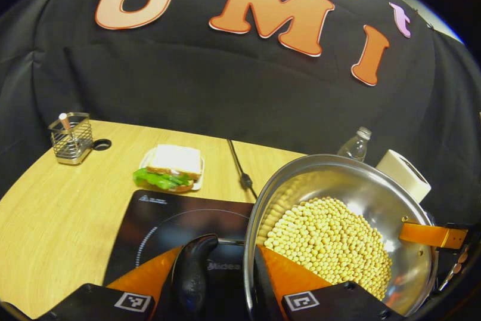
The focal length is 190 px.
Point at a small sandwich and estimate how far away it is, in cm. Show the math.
Location: (171, 172)
Edge pixels: (148, 164), (201, 172)
Span in the image = sqrt((201 - 148)^2 + (172 - 164)^2) = 54 px
Physical span ≈ 11.1 cm
Distance from the camera = focal length * physical span / span in the image = 190 * 11.1 / 54 = 39.1 cm
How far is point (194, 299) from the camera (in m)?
0.08
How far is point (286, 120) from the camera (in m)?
0.62
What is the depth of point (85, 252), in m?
0.21
